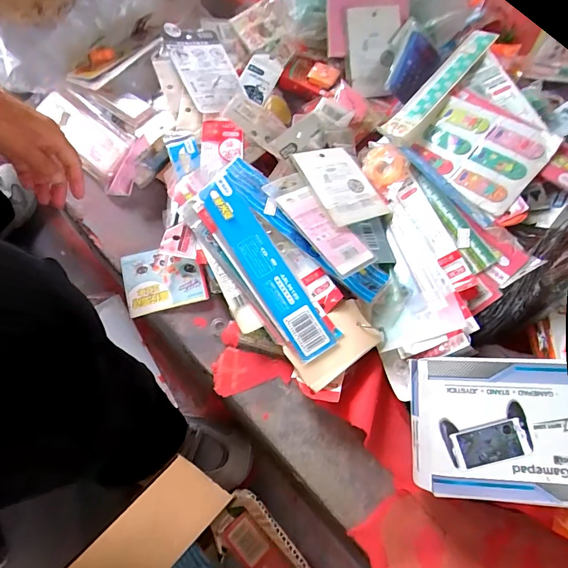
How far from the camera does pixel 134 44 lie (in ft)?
1.78

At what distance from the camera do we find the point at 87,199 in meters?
0.48

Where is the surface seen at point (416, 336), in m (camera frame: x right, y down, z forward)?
(0.137, 0.054, 0.391)

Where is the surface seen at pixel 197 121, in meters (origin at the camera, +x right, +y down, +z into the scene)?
(-0.110, -0.207, 0.481)

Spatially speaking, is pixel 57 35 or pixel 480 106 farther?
pixel 57 35

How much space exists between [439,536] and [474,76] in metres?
0.57

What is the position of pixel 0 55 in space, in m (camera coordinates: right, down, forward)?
(-0.379, -0.306, 0.506)

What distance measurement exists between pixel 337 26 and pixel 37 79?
18.38 inches

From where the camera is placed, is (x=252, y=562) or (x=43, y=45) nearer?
(x=252, y=562)

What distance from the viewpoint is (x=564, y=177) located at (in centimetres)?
42.6

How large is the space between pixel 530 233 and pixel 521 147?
109 millimetres

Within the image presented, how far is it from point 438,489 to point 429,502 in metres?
0.05

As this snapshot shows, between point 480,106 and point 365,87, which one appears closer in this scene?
point 480,106

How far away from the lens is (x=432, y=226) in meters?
0.44

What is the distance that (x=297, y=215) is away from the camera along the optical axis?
426 millimetres

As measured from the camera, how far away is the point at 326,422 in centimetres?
38.5

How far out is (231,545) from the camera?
458 millimetres

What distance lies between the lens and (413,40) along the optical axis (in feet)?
1.95

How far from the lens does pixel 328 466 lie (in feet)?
1.20

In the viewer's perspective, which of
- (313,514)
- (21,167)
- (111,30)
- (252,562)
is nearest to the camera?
(21,167)

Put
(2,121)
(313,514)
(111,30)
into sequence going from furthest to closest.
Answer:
1. (111,30)
2. (313,514)
3. (2,121)

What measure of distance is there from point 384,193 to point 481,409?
0.876 ft

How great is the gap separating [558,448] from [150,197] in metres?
0.50
